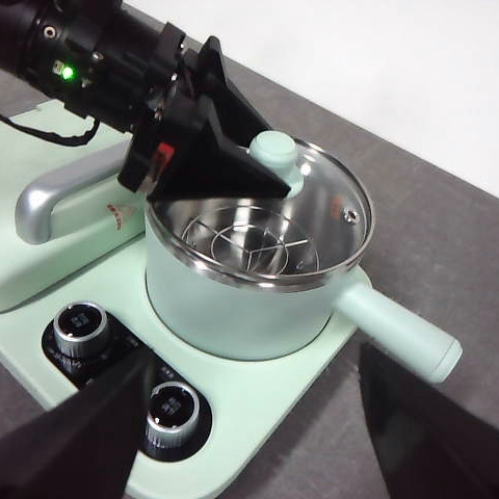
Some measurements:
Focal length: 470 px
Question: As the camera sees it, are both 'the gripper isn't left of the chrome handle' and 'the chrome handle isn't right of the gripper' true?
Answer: yes

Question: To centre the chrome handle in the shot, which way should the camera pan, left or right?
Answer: left

